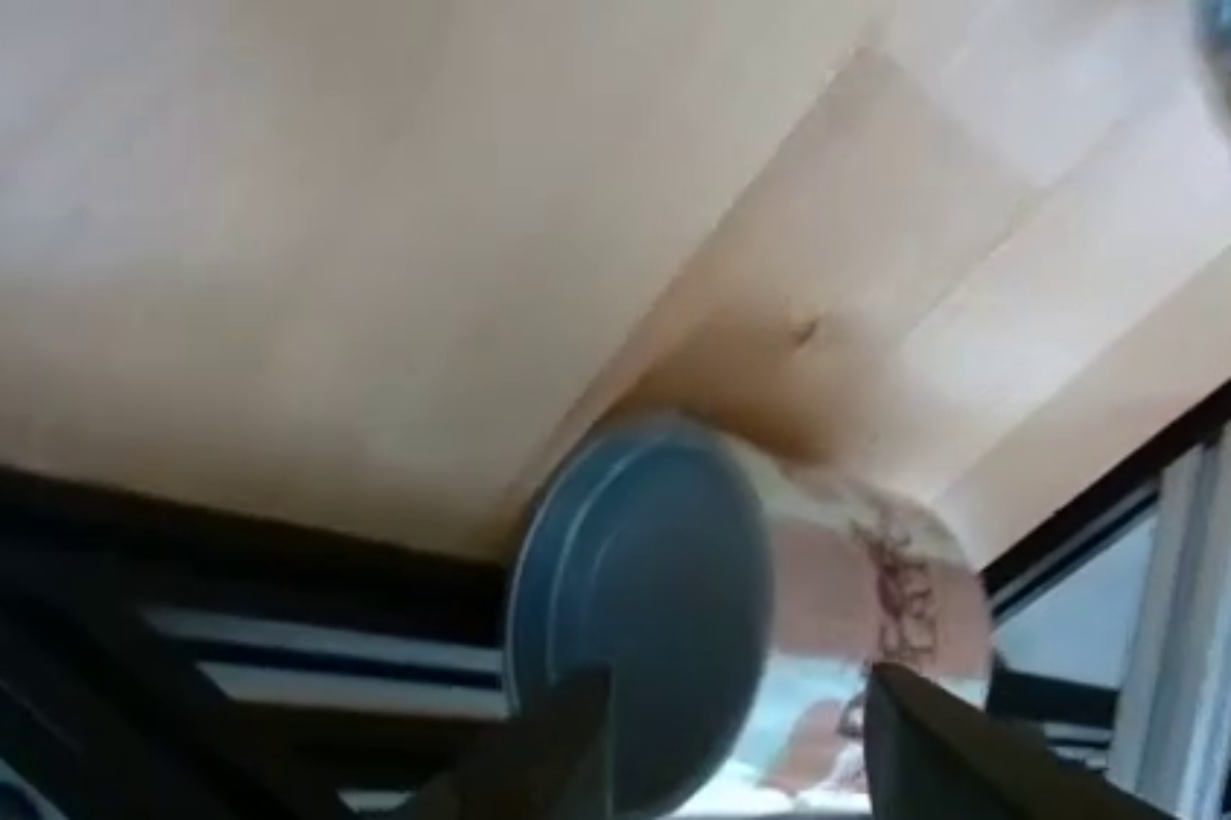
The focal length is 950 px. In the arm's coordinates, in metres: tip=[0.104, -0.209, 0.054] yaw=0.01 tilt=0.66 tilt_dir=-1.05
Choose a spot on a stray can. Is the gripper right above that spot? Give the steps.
Stray can: pixel (733, 579)
Spot straight below the gripper: (568, 357)
Offset right in the image ≈ 0.013 m
Offset up in the image ≈ -0.018 m
Image right, in the arm's axes = (cos(yaw), sin(yaw)) = (cos(0.01), sin(0.01)) = (1.000, 0.010)
Image up, in the arm's axes = (-sin(yaw), cos(yaw)) = (-0.010, 1.000)
Move = offset right × image right + offset up × image up = 0.013 × (1.000, 0.010) + (-0.018) × (-0.010, 1.000) = (0.013, -0.018) m
Target = tip + move = (0.104, -0.209) + (0.013, -0.018) = (0.117, -0.227) m
Length of the move = √(0.013² + (-0.018)²) = 0.022 m
Lined up (within 0.02 m)? 0.022 ≥ 0.02, so no
